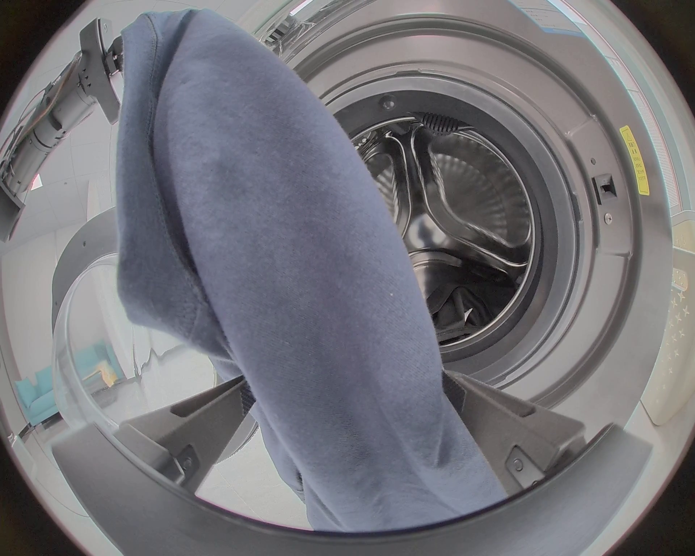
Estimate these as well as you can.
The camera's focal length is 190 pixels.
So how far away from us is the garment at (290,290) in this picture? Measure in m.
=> Somewhere near 0.063m.
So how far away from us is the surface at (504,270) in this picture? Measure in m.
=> Somewhere near 0.335m.
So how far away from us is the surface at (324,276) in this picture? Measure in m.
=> Somewhere near 0.064m.
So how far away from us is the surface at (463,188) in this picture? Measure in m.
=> Somewhere near 0.349m.
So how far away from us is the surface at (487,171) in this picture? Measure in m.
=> Somewhere near 0.315m.
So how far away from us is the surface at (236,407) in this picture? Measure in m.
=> Somewhere near 0.068m.
